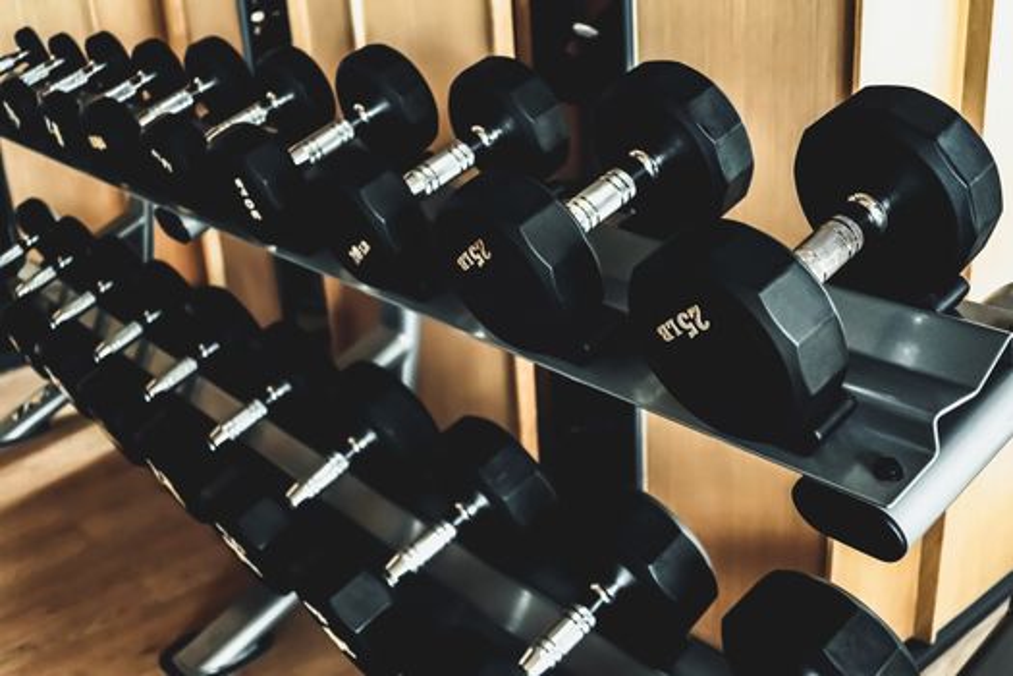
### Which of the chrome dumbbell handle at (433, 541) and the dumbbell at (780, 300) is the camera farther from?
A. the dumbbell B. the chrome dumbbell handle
B. the chrome dumbbell handle

